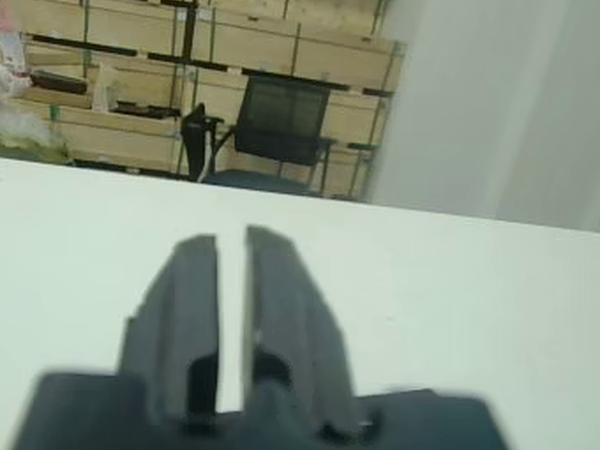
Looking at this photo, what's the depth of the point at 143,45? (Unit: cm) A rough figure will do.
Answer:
I'd estimate 293 cm.
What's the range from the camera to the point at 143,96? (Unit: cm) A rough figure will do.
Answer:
Approximately 301 cm.
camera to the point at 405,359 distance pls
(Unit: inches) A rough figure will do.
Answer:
About 12 in.
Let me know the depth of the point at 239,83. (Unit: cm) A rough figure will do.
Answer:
I'd estimate 301 cm.
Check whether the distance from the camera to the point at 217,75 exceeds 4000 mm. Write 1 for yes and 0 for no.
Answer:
0
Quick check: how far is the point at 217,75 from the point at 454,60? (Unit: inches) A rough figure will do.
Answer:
I'd say 48 in.
